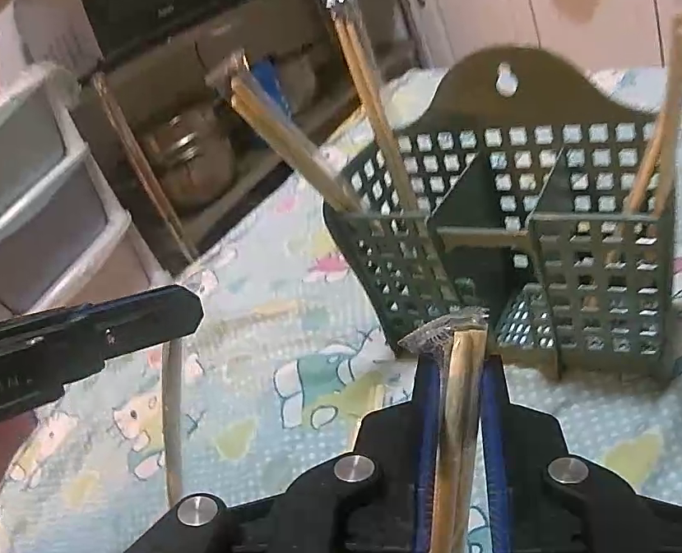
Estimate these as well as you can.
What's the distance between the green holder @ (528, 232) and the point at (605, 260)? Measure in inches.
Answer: Around 1.4in, point to point.
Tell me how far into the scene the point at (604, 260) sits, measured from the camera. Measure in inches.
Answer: Approximately 7.7in.
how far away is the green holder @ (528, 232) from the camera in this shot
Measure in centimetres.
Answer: It's about 20.5cm away.
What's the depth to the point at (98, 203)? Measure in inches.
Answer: It's roughly 35.8in from the lens.
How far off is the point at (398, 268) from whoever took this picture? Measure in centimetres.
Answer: 27.3cm.
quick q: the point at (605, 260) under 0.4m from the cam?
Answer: yes
